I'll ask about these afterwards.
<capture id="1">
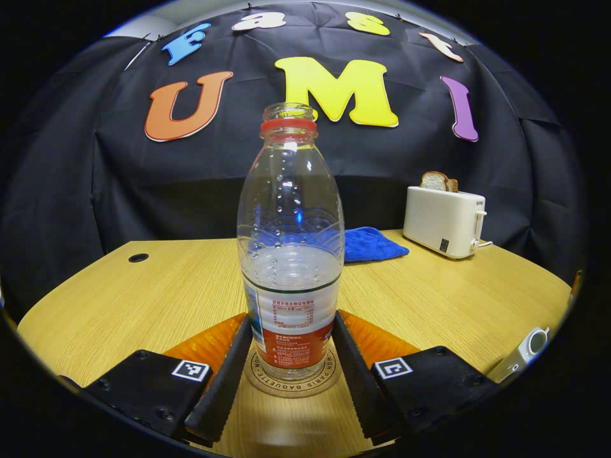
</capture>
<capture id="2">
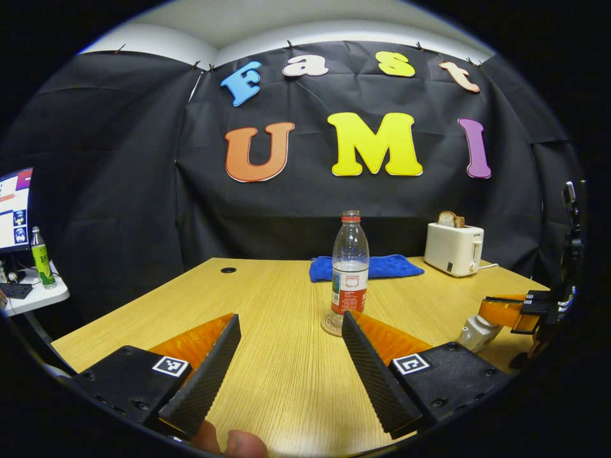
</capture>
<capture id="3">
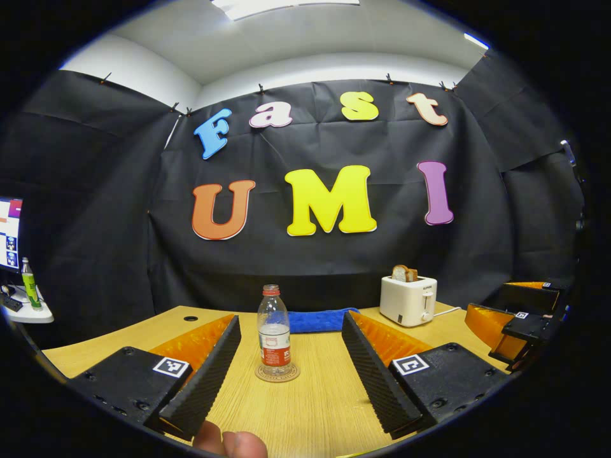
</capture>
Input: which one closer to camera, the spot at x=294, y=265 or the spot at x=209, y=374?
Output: The spot at x=209, y=374.
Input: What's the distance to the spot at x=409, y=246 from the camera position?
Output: 27.8 inches.
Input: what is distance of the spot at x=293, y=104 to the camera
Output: 33.0 inches.
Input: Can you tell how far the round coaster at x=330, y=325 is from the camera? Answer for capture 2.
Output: 11.6 inches.
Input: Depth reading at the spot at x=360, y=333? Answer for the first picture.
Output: 4.3 inches.
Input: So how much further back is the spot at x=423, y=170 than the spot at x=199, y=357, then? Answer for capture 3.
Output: 25.9 inches.
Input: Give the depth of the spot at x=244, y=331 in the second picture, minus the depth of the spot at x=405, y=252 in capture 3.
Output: -16.8 inches.
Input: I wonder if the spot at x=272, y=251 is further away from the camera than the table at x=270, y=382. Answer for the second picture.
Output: Yes.
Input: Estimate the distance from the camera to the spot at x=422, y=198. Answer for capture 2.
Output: 24.8 inches.
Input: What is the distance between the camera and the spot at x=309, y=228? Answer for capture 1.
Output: 3.8 inches.
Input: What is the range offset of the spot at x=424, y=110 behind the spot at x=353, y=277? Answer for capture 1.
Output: 5.5 inches.
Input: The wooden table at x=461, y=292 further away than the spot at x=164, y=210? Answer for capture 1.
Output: No.
